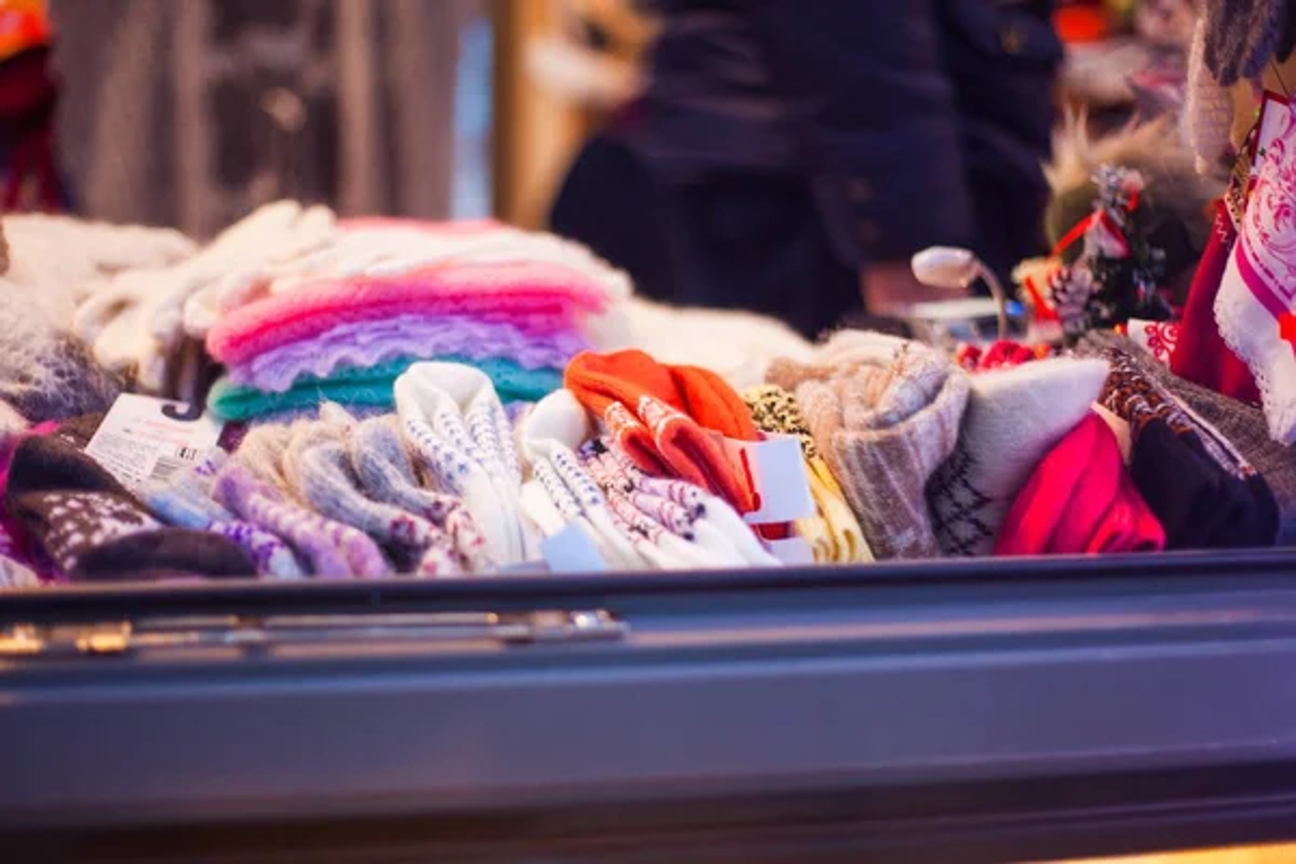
From the lens, the dark knitted item @ (1186, 463) is about 1.1m away.
The knitted mitten @ (165, 292) is at a depth of 1.3m.
